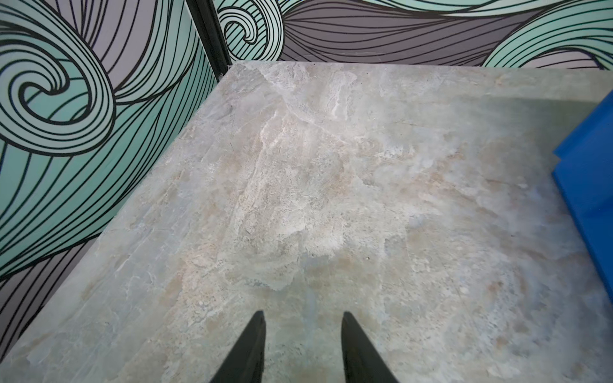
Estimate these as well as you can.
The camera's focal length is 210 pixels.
Distance of the spot at pixel (351,161) from the lens in m? Number only.
0.238
The spot at pixel (336,135) — depth in m? Number only.
0.263
Pick the nearer of the spot at pixel (329,255) and the spot at pixel (548,42).
spot at pixel (329,255)
Depth estimate for the spot at pixel (133,26), please. (in m) Number only.
0.272
Find the distance between the spot at pixel (473,72) and the camera. (in m) Number only.
0.311
How far does the camera sit from the spot at pixel (399,51) in m? Number only.
0.348
What's the 3D distance the spot at pixel (329,255) to the spot at pixel (351,161) in m? Number only.
0.104
